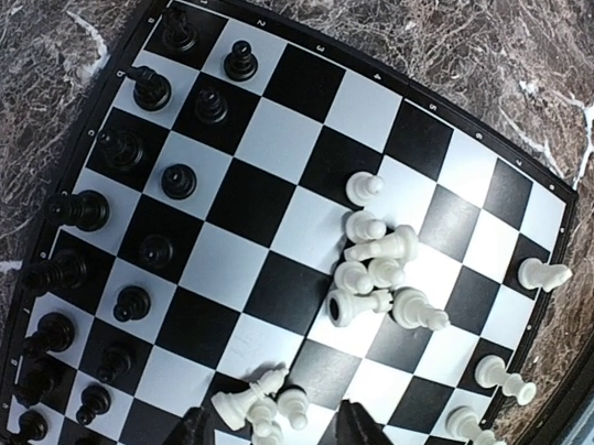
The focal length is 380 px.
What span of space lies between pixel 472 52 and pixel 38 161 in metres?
0.262

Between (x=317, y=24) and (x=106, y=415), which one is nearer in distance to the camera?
(x=106, y=415)

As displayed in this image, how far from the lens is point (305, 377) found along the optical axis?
0.174 metres

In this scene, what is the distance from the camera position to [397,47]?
197 millimetres

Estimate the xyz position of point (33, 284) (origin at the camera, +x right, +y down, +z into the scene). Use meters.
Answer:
(-0.097, 0.023, 0.115)

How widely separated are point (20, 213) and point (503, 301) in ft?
0.891

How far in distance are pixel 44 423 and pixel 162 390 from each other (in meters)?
0.075

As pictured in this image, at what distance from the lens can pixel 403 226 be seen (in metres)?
0.168

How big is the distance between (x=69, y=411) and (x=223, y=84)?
0.602 feet

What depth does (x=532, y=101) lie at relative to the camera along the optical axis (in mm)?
213

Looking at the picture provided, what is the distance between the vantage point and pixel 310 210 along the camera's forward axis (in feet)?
0.567

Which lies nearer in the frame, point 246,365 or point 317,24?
point 246,365

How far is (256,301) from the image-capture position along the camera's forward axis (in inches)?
6.66

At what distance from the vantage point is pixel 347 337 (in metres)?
0.177

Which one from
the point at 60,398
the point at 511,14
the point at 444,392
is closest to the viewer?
the point at 60,398

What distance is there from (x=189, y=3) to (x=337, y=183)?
0.382ft

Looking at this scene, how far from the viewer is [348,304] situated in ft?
0.522

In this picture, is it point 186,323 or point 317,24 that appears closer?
point 186,323

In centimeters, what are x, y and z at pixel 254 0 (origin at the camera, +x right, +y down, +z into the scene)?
(-2.2, -12.3, 18.4)

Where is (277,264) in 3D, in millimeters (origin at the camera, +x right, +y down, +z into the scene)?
(-9, 19, 171)

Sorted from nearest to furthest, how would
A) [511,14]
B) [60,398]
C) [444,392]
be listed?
1. [60,398]
2. [444,392]
3. [511,14]

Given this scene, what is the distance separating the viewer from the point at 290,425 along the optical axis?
0.162 m

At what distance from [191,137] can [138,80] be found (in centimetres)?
3.6
